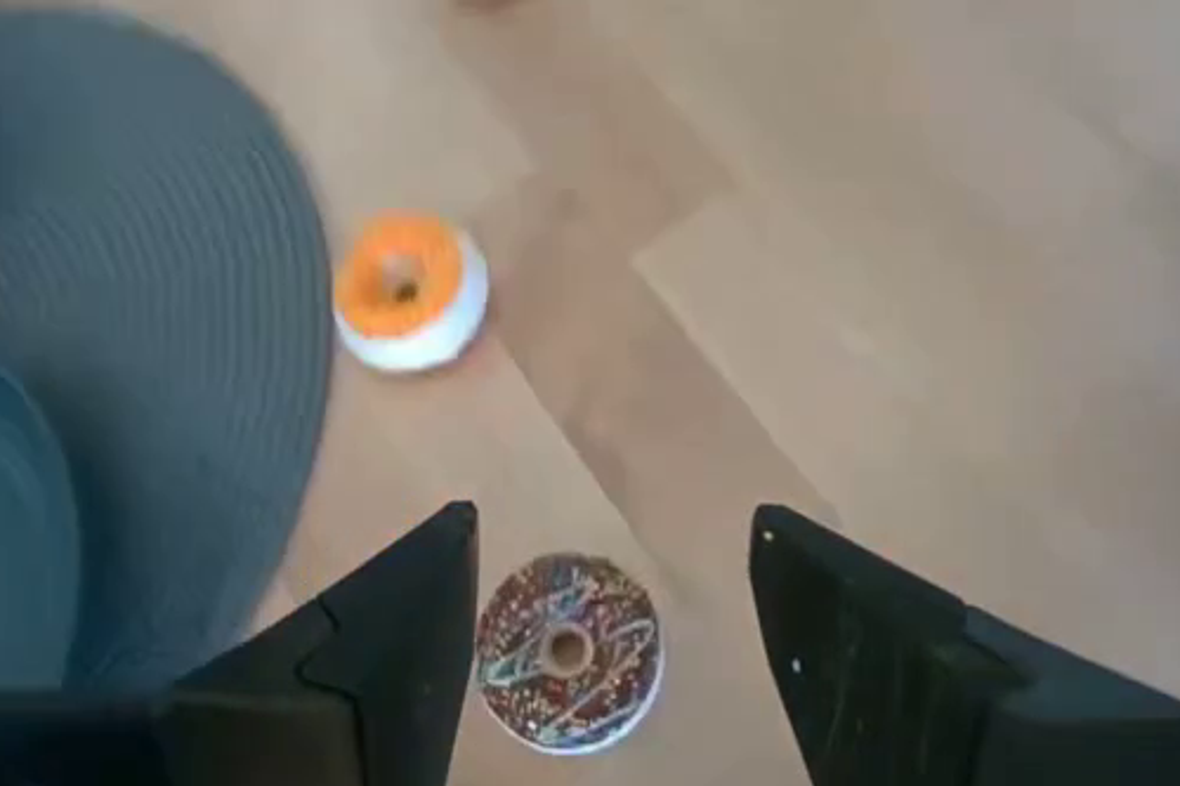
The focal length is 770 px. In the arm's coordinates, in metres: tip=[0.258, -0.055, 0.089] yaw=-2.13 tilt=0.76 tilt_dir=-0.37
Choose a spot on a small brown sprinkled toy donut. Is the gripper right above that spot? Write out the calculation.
Small brown sprinkled toy donut: pixel (569, 650)
Spot straight below the gripper: (659, 638)
Gap right in the picture ~ -0.023 m
Gap up in the picture ~ -0.004 m
Picture right, in the arm's axes = (cos(yaw), sin(yaw)) = (cos(-2.13), sin(-2.13)) = (-0.531, -0.848)
Picture up, in the arm's axes = (-sin(yaw), cos(yaw)) = (0.848, -0.531)
Move = gap right * picture right + gap up * picture up = -0.023 * (-0.531, -0.848) + (-0.004) * (0.848, -0.531) = (0.009, 0.022) m
Goal = tip + move = (0.258, -0.055) + (0.009, 0.022) = (0.267, -0.033) m
Length of the move = sqrt(0.009**2 + 0.022**2) = 0.024 m
Lined up (within 0.02 m)? 0.024 >= 0.02, so no
